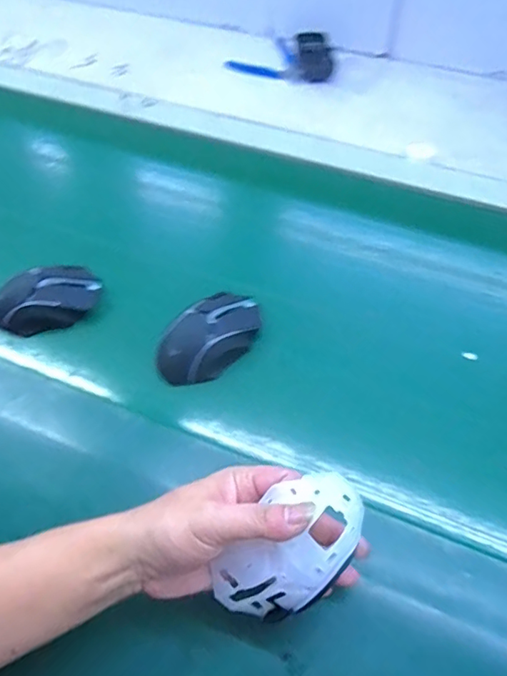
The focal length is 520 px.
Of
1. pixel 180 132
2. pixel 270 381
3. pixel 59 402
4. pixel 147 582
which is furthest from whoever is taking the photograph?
pixel 180 132

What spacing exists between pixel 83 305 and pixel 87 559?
282 millimetres

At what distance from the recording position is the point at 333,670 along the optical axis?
0.366 metres

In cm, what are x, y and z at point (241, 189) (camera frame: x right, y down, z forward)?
(-1.7, -20.4, 71.1)

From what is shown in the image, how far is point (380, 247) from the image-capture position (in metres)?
0.593

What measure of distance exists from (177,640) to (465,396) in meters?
0.329

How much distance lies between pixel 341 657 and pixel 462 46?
2.754 ft

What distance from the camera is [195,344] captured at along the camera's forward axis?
50.0 cm

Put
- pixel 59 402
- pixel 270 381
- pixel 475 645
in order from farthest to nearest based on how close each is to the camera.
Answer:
pixel 270 381
pixel 59 402
pixel 475 645

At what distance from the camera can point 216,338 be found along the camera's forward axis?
0.496 m

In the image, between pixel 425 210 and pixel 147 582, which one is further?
pixel 425 210

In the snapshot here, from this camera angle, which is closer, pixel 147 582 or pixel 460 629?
pixel 147 582

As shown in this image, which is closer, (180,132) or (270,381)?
(270,381)

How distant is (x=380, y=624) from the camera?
38.3 cm

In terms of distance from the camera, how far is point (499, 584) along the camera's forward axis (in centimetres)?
39.7

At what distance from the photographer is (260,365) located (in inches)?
22.07

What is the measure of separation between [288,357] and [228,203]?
0.910ft

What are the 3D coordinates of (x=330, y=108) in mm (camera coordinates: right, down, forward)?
(111, -332, 750)

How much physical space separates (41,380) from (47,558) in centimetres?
20.7

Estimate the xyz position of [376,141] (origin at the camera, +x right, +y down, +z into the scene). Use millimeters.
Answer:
(168, -267, 704)

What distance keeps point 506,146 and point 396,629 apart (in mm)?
610

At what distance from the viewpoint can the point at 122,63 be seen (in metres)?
0.818

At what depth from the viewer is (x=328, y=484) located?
0.342 m
